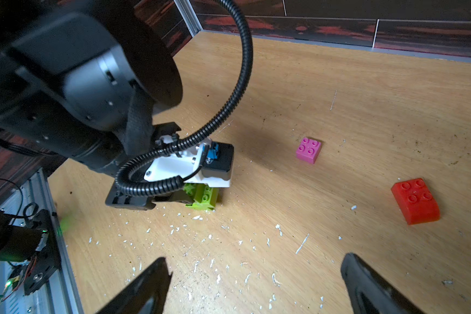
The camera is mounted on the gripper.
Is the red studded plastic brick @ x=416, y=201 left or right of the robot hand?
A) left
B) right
B
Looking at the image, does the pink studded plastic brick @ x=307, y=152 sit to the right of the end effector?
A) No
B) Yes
B
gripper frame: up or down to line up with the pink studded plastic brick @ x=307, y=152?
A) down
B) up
A
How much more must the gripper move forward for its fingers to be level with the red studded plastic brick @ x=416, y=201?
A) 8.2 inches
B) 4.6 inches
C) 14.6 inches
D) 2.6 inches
B
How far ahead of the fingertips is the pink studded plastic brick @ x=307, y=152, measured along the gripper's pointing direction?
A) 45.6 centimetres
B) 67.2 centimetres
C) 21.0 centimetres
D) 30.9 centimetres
C
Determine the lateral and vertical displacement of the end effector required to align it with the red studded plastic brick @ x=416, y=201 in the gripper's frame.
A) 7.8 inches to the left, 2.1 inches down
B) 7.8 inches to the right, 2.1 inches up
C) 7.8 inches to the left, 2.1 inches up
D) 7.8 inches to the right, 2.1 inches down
D
